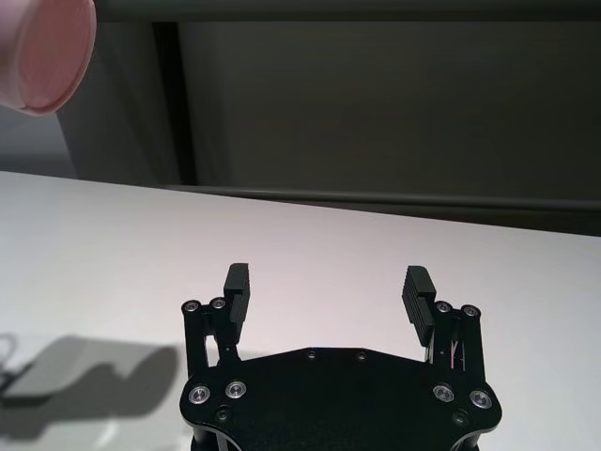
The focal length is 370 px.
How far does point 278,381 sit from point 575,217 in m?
0.977

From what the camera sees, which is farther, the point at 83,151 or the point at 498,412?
the point at 83,151

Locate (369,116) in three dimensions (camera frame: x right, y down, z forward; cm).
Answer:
(15.7, -26.4, 86.7)

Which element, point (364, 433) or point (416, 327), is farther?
point (416, 327)

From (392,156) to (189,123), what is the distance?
1.716ft

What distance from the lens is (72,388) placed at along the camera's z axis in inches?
9.68

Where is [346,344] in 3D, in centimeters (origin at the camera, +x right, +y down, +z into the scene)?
(3.3, 8.6, 27.8)

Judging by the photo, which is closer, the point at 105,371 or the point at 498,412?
the point at 498,412

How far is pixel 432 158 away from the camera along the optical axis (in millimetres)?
905

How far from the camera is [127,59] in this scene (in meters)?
0.746

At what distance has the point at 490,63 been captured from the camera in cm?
78.4

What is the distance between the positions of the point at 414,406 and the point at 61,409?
236 mm

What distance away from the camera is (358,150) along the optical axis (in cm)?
91.2

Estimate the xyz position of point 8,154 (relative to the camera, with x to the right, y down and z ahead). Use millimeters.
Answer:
(-497, -127, 619)

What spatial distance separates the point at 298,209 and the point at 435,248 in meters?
0.170

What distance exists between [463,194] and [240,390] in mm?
956

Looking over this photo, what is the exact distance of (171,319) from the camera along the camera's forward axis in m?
0.301

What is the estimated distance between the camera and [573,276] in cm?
34.5

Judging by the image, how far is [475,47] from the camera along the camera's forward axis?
2.531ft

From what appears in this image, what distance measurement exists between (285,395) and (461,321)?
0.241 ft

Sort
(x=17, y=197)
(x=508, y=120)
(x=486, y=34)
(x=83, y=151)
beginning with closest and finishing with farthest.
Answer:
(x=17, y=197) < (x=83, y=151) < (x=486, y=34) < (x=508, y=120)

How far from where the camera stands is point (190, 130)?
0.959 m

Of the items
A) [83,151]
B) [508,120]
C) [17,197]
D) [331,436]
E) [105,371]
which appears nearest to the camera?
[331,436]
